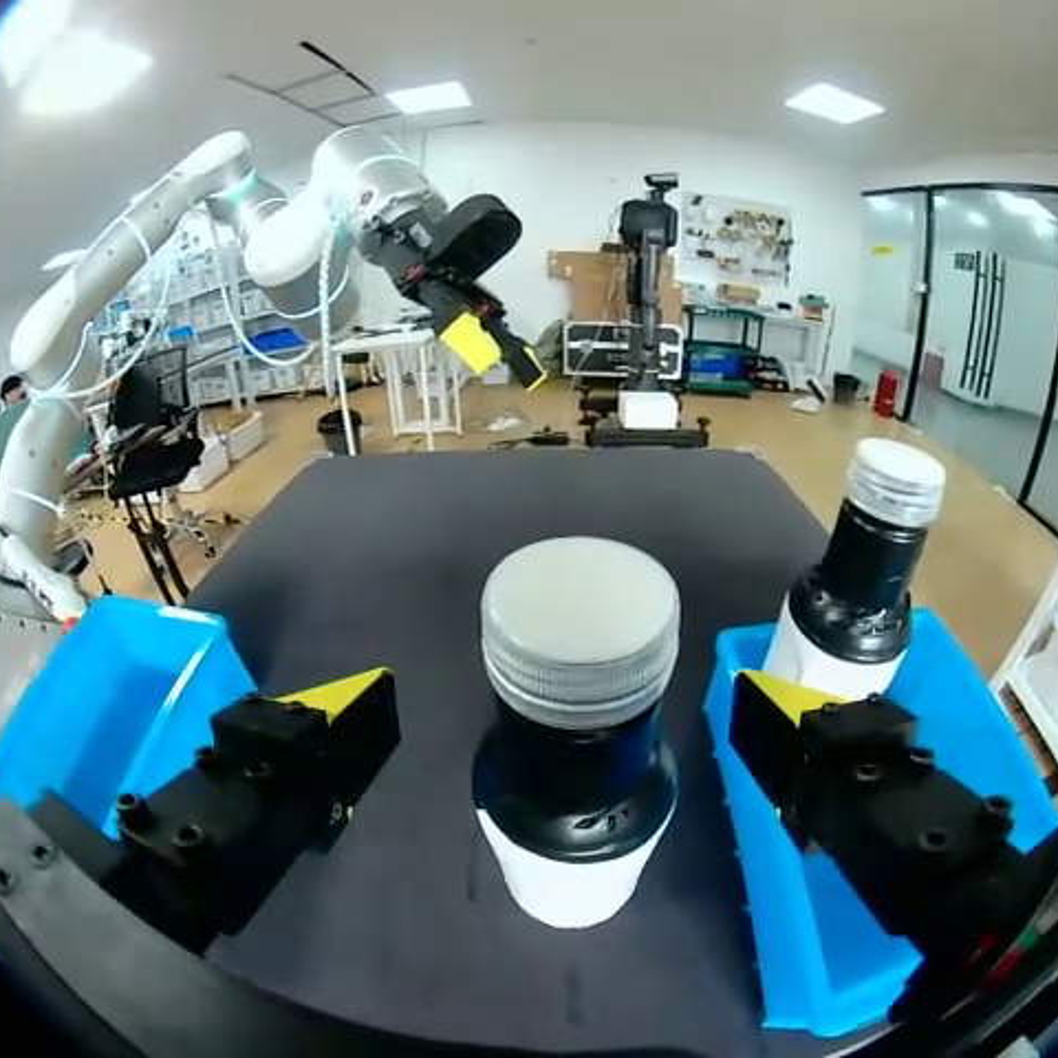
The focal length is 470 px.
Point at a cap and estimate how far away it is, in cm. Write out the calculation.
Position in the image: (578, 607)
Edges: (483, 633), (677, 633)
Apparent size = 677 - 483 = 194 px
Physical size ~ 3.6 cm
Distance from the camera = focal length * physical size / apparent size = 470 * 3.6 / 194 = 8.7 cm
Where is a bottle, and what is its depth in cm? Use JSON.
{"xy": [843, 627], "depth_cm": 16.3}
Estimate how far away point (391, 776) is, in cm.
23.1
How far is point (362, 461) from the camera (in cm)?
62.3
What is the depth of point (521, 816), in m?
0.10
